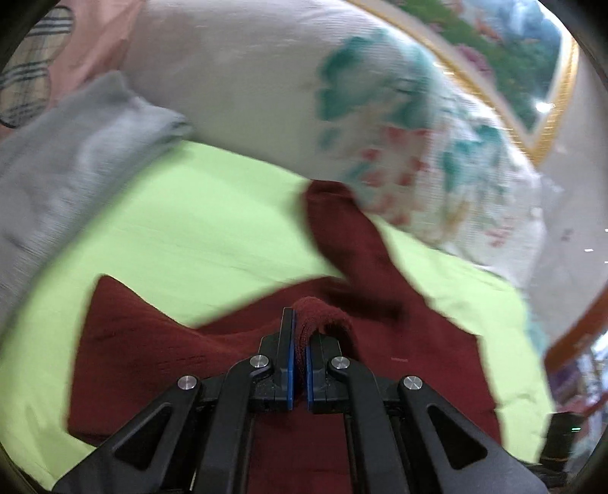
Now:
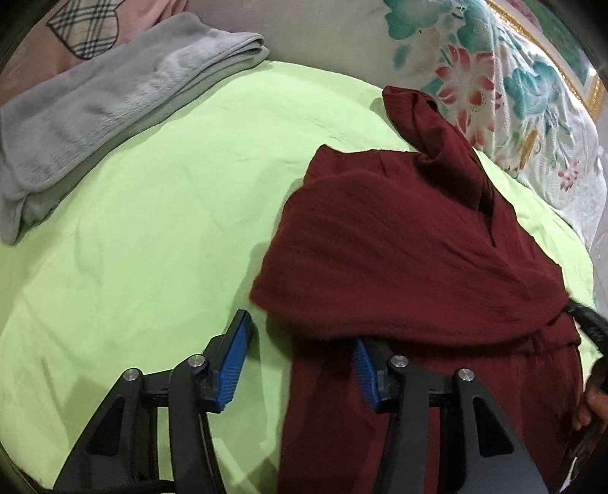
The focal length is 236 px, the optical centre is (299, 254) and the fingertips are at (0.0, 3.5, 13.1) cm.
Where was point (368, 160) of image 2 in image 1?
[270, 296]
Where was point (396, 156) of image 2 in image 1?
[299, 289]
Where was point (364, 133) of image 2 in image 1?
[271, 259]
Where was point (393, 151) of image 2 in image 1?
[297, 282]
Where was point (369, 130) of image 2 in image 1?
[277, 252]
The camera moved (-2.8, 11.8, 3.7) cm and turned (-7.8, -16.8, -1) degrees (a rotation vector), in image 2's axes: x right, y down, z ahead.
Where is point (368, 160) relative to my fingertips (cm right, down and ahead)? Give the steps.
Match in image 1: (270, 296)
Lens distortion: too large to triangulate
Depth by eye ≈ 22.5 cm
Right of the camera ≈ 7.2 cm
Down from the camera ≈ -9.8 cm
From the fingertips = (right, down, depth) − fingertips = (7.2, -9.8, 22.5) − (0.0, 3.5, 13.1) = (7.2, -13.3, 9.4) cm
Between the fingers? no
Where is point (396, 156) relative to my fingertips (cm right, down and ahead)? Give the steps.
Match in image 1: (299, 289)
Lens distortion: too large to triangulate
Depth by eye ≈ 24.2 cm
Right of the camera ≈ 11.3 cm
Down from the camera ≈ -11.4 cm
From the fingertips = (right, down, depth) − fingertips = (11.3, -11.4, 24.2) − (0.0, 3.5, 13.1) = (11.3, -14.9, 11.1) cm
Between the fingers? no
